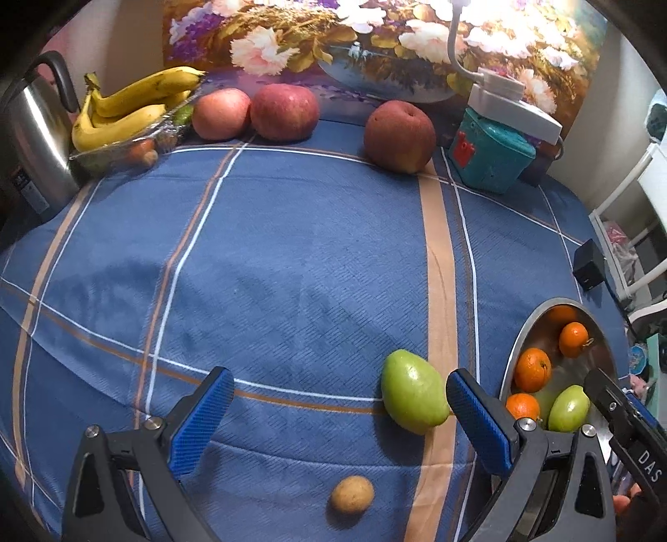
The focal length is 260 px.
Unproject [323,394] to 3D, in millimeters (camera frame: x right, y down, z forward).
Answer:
(-9, 63, 152)

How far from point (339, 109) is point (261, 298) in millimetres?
257

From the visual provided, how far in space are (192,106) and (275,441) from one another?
353 millimetres

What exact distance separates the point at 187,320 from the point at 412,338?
15.8 centimetres

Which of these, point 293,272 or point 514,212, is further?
point 514,212

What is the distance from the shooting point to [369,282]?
183mm

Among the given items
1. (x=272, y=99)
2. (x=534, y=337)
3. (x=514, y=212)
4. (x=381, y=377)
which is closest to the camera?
(x=381, y=377)

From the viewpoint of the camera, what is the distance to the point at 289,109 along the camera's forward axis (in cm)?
20.6

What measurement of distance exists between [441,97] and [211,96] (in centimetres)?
27.1

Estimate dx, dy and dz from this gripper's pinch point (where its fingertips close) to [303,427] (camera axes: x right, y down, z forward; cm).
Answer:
(-2.1, 4.7, 1.1)

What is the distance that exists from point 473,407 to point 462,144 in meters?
0.28

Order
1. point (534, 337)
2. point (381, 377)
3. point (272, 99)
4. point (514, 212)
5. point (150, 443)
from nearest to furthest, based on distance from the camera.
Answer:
1. point (150, 443)
2. point (381, 377)
3. point (534, 337)
4. point (272, 99)
5. point (514, 212)

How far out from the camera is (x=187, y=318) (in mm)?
159

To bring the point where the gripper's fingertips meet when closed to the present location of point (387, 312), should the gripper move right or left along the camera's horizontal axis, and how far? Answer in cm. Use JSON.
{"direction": "right", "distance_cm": 3.5}

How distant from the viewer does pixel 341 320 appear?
17.0 centimetres

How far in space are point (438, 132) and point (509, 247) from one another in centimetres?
17.7

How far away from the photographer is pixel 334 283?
0.18 meters

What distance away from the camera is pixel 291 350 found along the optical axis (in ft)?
0.52

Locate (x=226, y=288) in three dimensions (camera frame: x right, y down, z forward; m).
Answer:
(-0.079, -0.003, 0.171)

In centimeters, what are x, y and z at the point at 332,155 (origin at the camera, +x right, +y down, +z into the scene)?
(-0.5, -14.4, 24.0)

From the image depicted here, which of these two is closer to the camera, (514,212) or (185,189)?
(185,189)

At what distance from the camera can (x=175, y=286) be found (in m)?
0.17

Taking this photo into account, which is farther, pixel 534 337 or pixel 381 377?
pixel 534 337

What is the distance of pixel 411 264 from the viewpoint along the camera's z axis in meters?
0.19

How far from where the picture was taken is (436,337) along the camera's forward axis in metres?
0.17

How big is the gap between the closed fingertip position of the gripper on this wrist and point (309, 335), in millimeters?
39

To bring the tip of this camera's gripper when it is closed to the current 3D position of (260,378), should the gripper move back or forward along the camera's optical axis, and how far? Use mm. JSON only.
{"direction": "forward", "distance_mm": 20}
